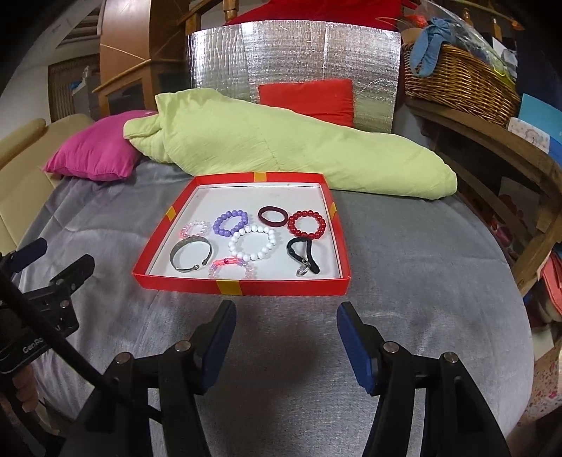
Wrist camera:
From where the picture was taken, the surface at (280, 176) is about 16.3 in away.
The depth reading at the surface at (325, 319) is 8.5 in.
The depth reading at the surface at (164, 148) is 16.4 in.
